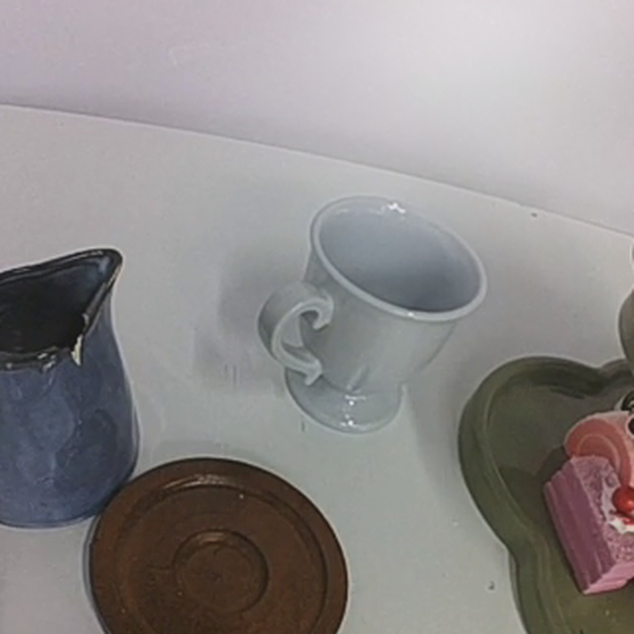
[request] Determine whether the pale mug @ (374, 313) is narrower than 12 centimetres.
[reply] yes
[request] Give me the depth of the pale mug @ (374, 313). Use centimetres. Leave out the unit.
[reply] 28.4
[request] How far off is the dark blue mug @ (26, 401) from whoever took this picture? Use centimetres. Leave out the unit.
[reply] 21.8
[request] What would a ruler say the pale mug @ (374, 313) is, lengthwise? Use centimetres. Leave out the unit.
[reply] 11.7
